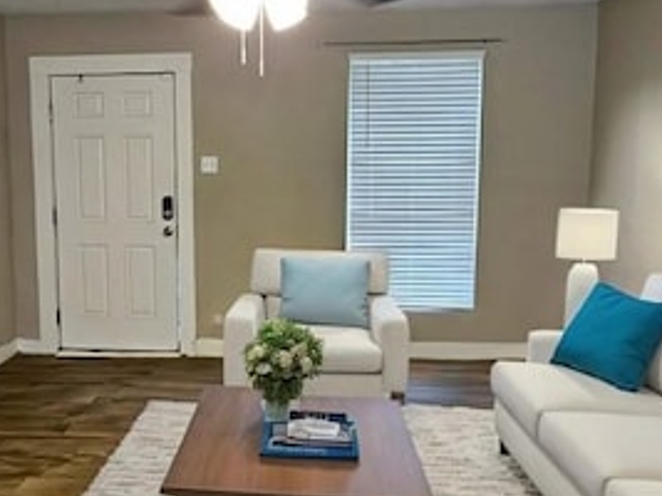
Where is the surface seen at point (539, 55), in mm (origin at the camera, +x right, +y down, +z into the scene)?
(1372, -1300, 4886)

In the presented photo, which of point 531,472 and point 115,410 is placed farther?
point 115,410

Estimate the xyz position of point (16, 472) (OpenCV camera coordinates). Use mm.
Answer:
(-1467, 1037, 3128)

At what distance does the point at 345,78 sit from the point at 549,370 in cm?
251

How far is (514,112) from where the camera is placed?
4.94m

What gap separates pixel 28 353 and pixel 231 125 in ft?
7.45

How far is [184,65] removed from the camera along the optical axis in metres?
4.79

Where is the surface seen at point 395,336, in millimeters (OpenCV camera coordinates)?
(320, 467, 3806)

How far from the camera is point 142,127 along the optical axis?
4859mm

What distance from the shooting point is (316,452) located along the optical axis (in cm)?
242

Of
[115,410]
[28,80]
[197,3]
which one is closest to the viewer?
[197,3]

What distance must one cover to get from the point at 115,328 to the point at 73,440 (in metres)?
1.65

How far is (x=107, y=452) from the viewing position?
3.37 metres

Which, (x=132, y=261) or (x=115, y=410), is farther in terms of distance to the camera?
(x=132, y=261)

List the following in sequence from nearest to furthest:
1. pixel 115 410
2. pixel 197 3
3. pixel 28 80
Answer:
pixel 197 3 < pixel 115 410 < pixel 28 80

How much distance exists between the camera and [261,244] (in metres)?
5.02

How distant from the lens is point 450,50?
4.85m

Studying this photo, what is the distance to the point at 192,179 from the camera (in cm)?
492

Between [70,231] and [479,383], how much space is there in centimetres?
303

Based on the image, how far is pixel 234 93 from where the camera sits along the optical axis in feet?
15.9

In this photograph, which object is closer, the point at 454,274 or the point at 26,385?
the point at 26,385

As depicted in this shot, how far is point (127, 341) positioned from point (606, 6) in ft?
13.1

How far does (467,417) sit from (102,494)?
6.63ft
